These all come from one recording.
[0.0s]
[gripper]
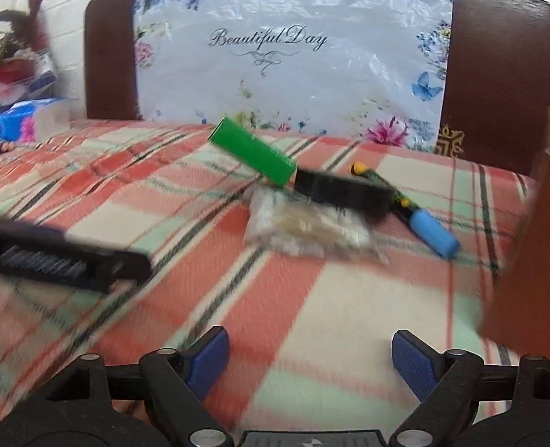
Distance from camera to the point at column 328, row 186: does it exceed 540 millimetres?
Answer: no
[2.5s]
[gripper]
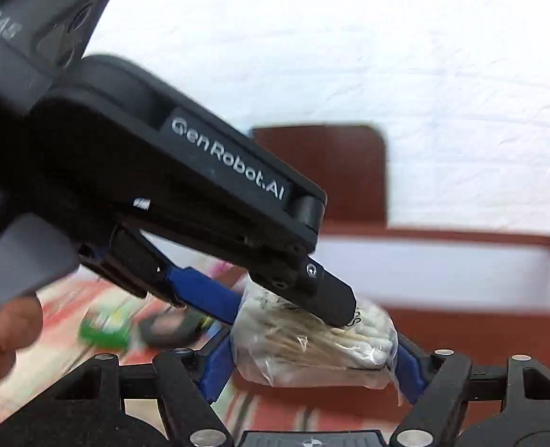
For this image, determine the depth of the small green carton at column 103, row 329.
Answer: 342 millimetres
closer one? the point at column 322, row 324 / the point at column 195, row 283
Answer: the point at column 322, row 324
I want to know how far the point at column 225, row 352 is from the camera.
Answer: 109 millimetres
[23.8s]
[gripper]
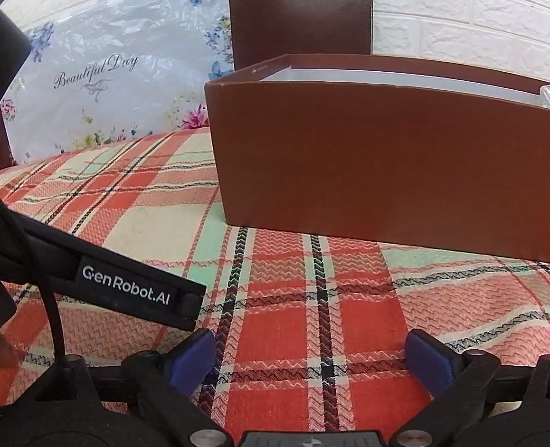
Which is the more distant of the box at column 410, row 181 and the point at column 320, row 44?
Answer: the point at column 320, row 44
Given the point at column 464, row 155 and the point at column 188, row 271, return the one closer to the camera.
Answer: the point at column 464, row 155
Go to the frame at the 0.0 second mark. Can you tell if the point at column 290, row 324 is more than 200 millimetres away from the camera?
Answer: no
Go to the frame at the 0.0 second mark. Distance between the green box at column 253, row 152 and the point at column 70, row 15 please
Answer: 623 millimetres
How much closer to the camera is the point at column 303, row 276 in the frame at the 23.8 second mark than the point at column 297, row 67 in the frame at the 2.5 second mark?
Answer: 324 millimetres
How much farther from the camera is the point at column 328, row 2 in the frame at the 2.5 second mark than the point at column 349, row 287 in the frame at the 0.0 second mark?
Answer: 290 millimetres
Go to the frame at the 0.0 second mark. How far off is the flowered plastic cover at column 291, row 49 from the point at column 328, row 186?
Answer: 267 millimetres
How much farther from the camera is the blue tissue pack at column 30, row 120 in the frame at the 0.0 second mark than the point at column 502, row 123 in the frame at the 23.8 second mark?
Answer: 292 millimetres
